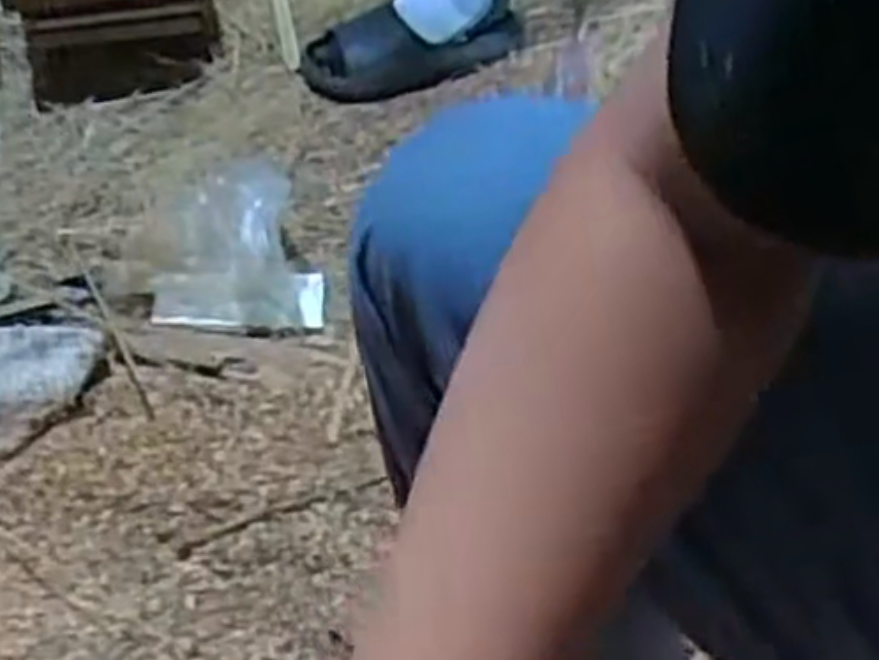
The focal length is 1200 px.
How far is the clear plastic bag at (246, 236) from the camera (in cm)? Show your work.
Edge pixels: (244, 159), (244, 335)
Real size ≈ 16.9 cm
Size in pixels = 335 - 159 = 176 px
Depth = focal length × real size / size in pixels = 1200 × 16.9 / 176 = 115.2 cm
